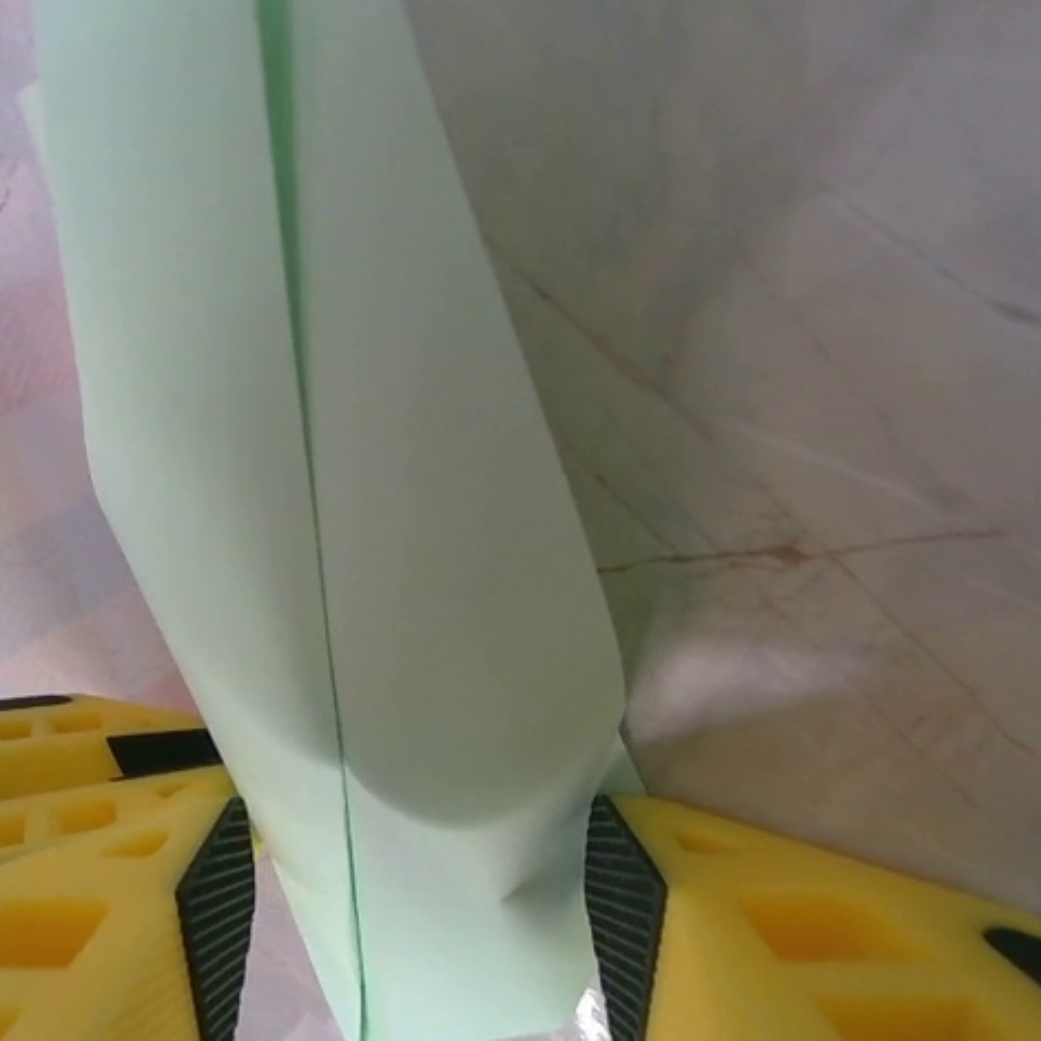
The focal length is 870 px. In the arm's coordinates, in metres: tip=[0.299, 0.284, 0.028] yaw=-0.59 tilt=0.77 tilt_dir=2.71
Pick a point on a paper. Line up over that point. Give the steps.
Paper: pixel (322, 459)
Where the gripper would land: (417, 840)
Gap right in the picture ≈ -0.014 m
Gap up in the picture ≈ 0.040 m
Picture right, in the arm's axes = (cos(yaw), sin(yaw)) = (cos(-0.59), sin(-0.59)) = (0.831, -0.556)
Picture up, in the arm's axes = (-sin(yaw), cos(yaw)) = (0.556, 0.831)
Move = gap right × picture right + gap up × picture up = -0.014 × (0.831, -0.556) + 0.040 × (0.556, 0.831) = (0.011, 0.041) m
New position = tip + move = (0.299, 0.284) + (0.011, 0.041) = (0.310, 0.325) m
Length of the move = √(0.011² + 0.041²) = 0.042 m
Lined up before the move (within 0.02 m)? 0.042 ≥ 0.02, so no
